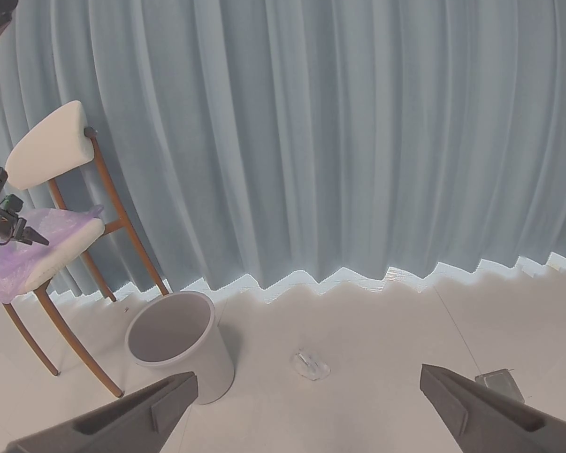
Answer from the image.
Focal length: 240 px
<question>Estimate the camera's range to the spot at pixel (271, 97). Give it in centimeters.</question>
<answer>Close to 68.2 cm.</answer>
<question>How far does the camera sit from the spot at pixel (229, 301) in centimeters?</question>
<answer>Estimated at 92.3 cm.</answer>
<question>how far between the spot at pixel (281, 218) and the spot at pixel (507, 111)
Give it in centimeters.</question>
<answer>Roughly 83.1 cm in a straight line.</answer>
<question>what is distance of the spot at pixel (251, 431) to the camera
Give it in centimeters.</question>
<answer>About 46.7 cm from the camera.</answer>
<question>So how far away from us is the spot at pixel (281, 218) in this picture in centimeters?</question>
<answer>Roughly 86.0 cm.</answer>
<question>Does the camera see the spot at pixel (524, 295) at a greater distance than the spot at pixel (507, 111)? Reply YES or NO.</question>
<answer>YES</answer>
